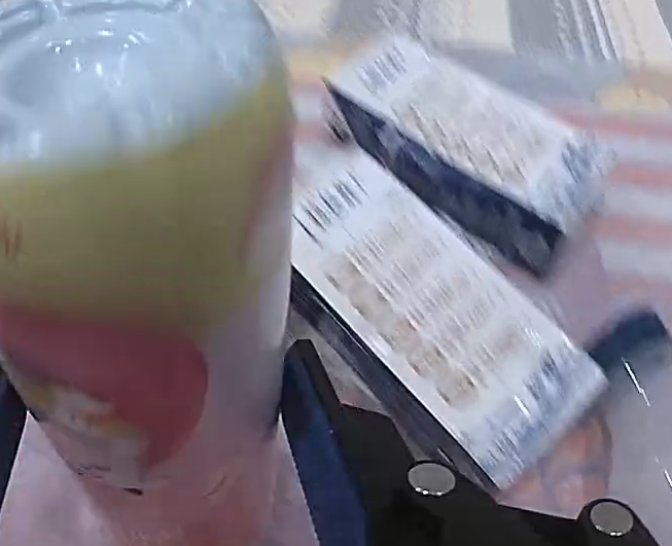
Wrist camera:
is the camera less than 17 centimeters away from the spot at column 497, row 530 Yes.
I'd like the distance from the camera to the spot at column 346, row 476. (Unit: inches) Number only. 3.5
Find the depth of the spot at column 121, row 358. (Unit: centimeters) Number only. 7.6
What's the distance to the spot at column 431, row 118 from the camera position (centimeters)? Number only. 28.9
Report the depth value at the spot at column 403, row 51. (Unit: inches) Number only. 12.2
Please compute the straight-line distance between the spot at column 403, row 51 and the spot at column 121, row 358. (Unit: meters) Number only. 0.272
